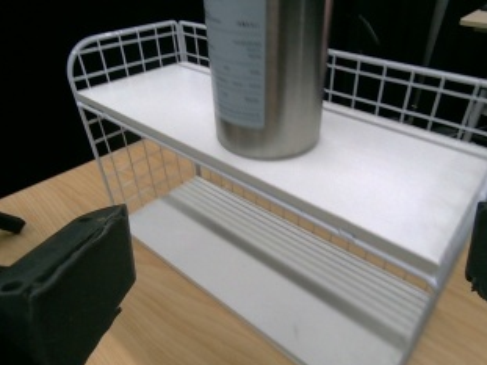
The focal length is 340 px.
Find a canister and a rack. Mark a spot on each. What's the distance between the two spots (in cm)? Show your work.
Canister: at (270, 74), depth ≈ 22.0 cm
Rack: at (375, 168), depth ≈ 25.6 cm
Offset in the image plane ≈ 9.8 cm
Depth offset = 25.6 − 22.0 = 3.6 cm
Straight-line distance = √(offset in the image plane² + depth offset²) = √(9.8² + 3.6²) = 10.4 cm
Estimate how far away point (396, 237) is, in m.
0.196
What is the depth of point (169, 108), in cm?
32.8
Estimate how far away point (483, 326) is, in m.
0.368
